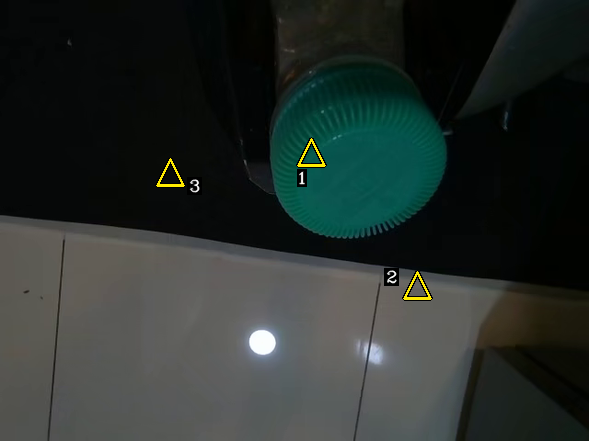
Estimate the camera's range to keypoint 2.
~490 millimetres

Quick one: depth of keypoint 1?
~63 millimetres

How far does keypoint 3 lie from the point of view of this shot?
~475 millimetres

